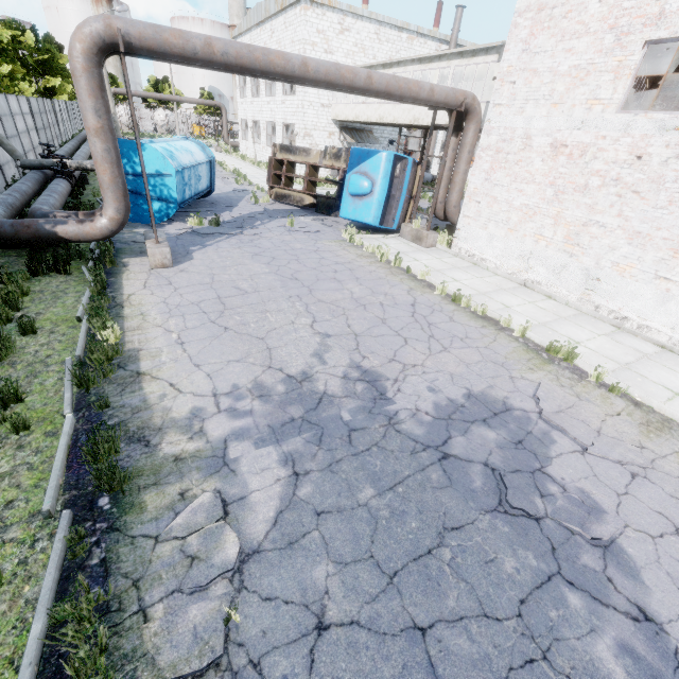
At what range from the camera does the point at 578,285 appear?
32.6ft

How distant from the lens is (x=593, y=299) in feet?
31.7

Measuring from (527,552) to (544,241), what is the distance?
968 cm

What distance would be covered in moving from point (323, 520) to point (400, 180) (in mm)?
13782

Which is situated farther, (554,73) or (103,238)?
(554,73)

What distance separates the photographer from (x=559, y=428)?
5.55m

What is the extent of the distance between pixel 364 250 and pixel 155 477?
34.8ft

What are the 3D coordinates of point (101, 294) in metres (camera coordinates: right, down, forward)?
(-5.18, -0.98, 7.38)

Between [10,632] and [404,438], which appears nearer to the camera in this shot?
[10,632]

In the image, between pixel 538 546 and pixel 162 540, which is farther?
pixel 538 546

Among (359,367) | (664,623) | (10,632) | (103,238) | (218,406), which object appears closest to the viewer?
(10,632)

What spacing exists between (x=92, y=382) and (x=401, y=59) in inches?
902

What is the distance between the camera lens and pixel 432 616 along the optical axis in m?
3.18

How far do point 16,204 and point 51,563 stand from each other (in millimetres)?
11063

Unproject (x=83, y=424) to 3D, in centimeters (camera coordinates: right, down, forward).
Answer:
(-354, 118, 469)

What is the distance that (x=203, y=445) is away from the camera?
15.1 feet

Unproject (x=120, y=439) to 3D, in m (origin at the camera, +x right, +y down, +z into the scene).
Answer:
(-2.93, 1.34, 4.54)

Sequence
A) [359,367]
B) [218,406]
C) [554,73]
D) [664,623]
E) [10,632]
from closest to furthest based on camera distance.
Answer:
[10,632], [664,623], [218,406], [359,367], [554,73]

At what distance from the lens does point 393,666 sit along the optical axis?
286 cm

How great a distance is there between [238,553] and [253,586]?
328mm

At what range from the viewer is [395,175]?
47.1 ft

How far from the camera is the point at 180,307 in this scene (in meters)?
7.80

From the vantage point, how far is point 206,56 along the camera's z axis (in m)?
7.94
